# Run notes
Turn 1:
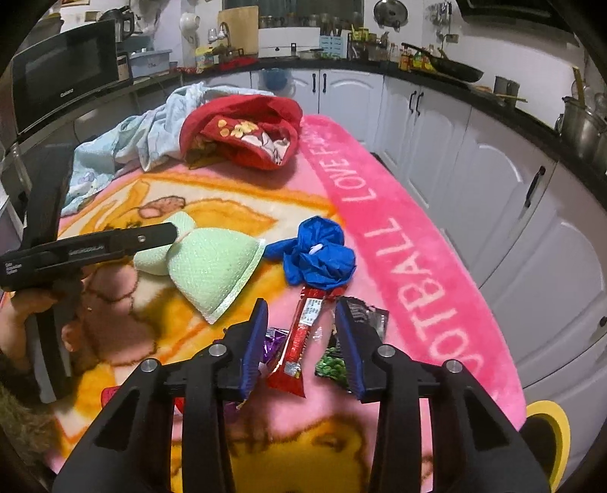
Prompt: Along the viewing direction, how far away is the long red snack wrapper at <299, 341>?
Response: It's roughly 14.5 cm from the lens.

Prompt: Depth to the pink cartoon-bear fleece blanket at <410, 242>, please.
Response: Around 24.8 cm.

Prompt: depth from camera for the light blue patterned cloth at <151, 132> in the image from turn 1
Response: Around 35.0 cm.

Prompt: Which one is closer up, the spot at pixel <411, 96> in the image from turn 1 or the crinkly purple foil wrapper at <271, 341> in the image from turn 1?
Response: The crinkly purple foil wrapper at <271, 341> in the image from turn 1 is the nearer one.

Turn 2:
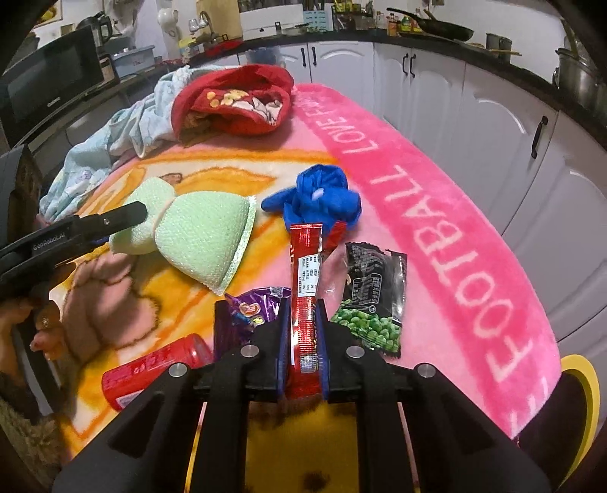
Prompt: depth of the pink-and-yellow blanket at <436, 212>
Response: 19.7 cm or so.

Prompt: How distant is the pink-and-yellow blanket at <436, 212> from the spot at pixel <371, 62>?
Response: roughly 145.8 cm

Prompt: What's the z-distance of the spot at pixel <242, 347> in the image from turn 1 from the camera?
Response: Roughly 8.4 cm.

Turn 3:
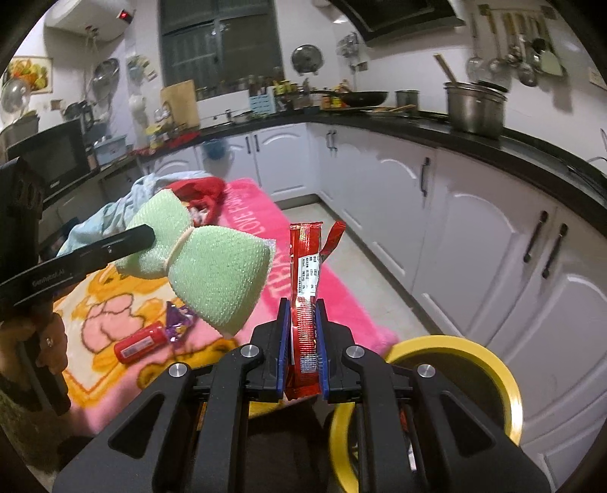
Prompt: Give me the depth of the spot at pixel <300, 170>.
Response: Looks like 172.4 cm.

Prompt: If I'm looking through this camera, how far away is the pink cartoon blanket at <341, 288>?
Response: 34.2 cm from the camera.

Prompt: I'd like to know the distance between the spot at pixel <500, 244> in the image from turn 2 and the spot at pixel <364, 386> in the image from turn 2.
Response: roughly 20.9 cm

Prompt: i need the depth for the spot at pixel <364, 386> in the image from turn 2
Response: I'd estimate 6.1 cm.

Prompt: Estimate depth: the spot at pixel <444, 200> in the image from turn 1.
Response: I'd say 82.7 cm.

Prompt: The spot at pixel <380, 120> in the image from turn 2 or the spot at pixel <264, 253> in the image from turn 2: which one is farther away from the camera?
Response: The spot at pixel <380, 120> in the image from turn 2 is the more distant one.

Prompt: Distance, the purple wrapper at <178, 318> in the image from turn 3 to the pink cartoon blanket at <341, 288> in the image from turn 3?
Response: About 24.3 cm.

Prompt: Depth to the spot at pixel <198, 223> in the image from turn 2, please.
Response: Its depth is about 17.1 cm.

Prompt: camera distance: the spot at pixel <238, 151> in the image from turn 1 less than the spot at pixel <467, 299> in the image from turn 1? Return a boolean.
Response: False

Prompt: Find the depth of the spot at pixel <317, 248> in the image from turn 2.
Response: Estimated at 13.3 cm.

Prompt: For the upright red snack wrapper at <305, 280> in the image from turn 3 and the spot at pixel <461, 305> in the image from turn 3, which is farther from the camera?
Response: I think the spot at pixel <461, 305> in the image from turn 3.

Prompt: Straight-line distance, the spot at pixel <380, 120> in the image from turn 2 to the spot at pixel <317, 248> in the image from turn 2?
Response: I get 32.8 cm.

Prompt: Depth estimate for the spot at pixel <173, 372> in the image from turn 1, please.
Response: 7.0 cm or so.

